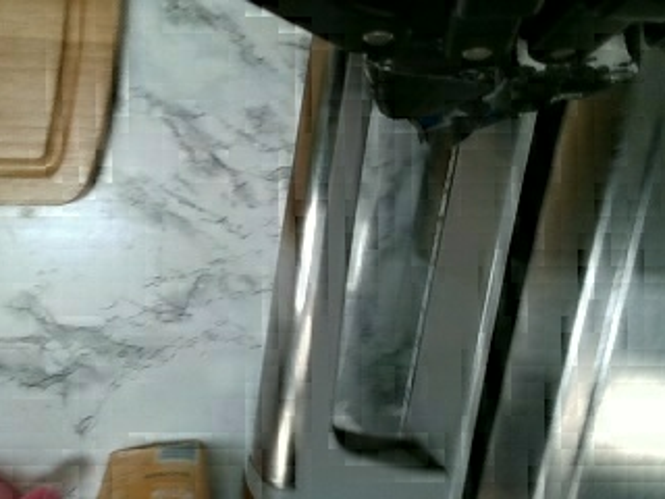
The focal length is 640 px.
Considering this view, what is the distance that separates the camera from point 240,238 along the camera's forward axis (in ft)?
1.213

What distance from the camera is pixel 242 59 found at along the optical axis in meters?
0.358

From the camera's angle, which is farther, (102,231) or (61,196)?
(102,231)

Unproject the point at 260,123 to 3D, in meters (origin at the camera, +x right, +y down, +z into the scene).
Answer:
(-0.041, -0.072, 0.364)

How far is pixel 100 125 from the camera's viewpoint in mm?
330

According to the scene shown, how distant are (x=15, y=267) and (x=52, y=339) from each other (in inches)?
1.75

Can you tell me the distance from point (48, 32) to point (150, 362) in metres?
0.184

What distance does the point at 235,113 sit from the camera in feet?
1.183

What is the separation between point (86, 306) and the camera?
1.169ft

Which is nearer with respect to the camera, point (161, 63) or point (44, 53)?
point (44, 53)

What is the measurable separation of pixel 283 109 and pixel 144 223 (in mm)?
102

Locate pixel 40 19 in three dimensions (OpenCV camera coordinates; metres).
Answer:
(-0.145, -0.114, 0.317)

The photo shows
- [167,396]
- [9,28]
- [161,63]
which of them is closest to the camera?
[9,28]

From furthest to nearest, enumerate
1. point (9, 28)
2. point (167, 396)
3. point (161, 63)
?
point (167, 396), point (161, 63), point (9, 28)

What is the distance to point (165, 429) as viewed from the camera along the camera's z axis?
0.374m

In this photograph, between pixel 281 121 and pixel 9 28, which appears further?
pixel 281 121

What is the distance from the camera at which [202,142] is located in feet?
1.178

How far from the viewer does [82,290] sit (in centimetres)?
35.5

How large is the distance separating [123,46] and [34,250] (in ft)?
0.393

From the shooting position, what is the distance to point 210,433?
0.380m

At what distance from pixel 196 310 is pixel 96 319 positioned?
0.054 meters

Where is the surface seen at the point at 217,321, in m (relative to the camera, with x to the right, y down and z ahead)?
(-0.067, 0.042, 0.373)

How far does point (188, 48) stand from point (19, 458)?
245 mm
